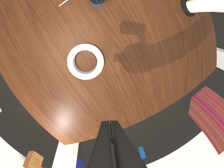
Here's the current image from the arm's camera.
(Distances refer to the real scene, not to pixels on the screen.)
Between pixel (184, 21) and pixel (39, 146), the distance is 313.5 cm.
From where the picture was taken, pixel (39, 146) is about 163.3 cm away.
Along the camera's viewing axis, pixel (140, 3) is 24.8 cm out.
